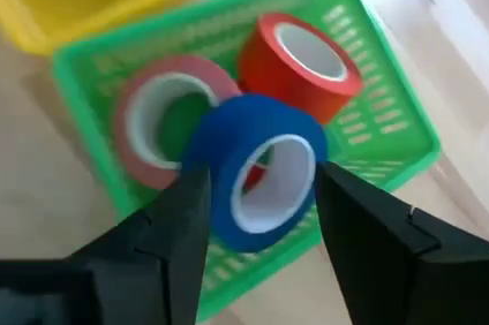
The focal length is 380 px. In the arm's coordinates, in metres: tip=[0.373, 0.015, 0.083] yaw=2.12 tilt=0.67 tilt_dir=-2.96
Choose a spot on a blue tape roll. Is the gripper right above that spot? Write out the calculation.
Blue tape roll: pixel (232, 137)
Going straight down, the gripper lands at: (250, 186)
Error right in the picture ≈ -0.006 m
Error up in the picture ≈ 0.017 m
Picture right, in the arm's axes = (cos(yaw), sin(yaw)) = (cos(2.12), sin(2.12)) = (-0.522, 0.853)
Picture up, in the arm's axes = (-sin(yaw), cos(yaw)) = (-0.853, -0.522)
Move = error right × picture right + error up × picture up = -0.006 × (-0.522, 0.853) + 0.017 × (-0.853, -0.522) = (-0.011, -0.014) m
Goal = tip + move = (0.373, 0.015) + (-0.011, -0.014) = (0.362, 0.001) m
Distance to move = √((-0.011)² + (-0.014)²) = 0.018 m
Lined up (within 0.02 m)? 0.018 < 0.02, so yes
